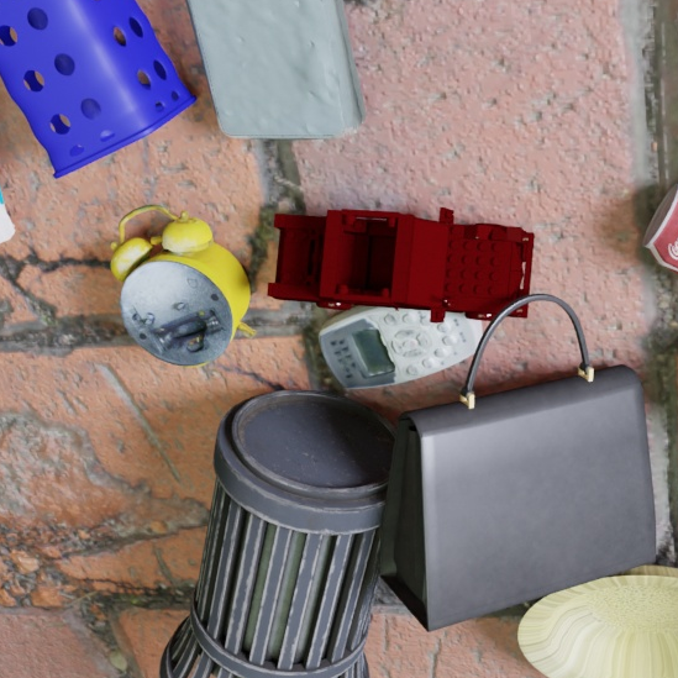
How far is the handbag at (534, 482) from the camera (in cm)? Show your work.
Edge pixels: (524, 296), (524, 604)
Physical span ~ 19.9 cm
Span in pixels = 604 - 296 = 308 px
Focal length ~ 1130 px
Depth = focal length * physical span / span in pixels = 1130 * 19.9 / 308 = 73.0 cm
